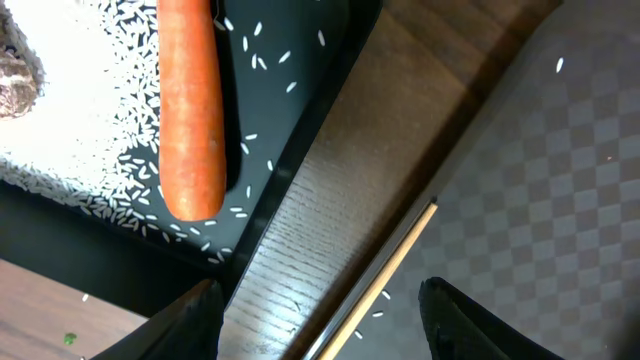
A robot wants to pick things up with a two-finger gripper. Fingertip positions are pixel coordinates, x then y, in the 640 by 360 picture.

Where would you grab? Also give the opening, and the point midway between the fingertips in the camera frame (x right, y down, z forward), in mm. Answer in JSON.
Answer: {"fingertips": [[233, 230], [277, 256]], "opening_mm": 28, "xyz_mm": [-36, 34, 175]}

